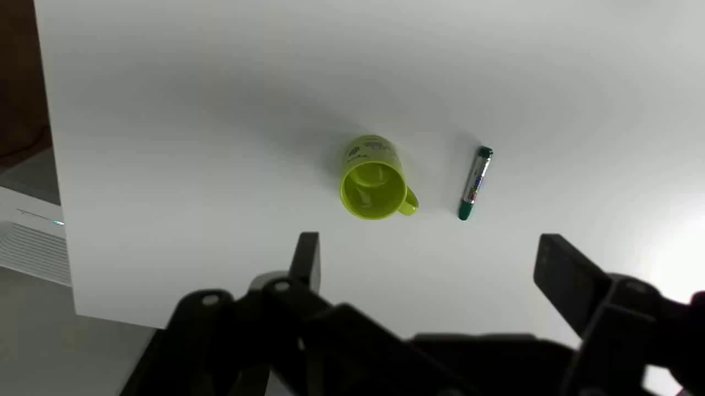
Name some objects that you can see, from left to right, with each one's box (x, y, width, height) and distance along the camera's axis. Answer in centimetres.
1. white electronic device: [0, 149, 71, 137], 113.6 cm
2. green mug: [340, 135, 79, 84], 59.7 cm
3. green marker: [458, 146, 35, 75], 58.6 cm

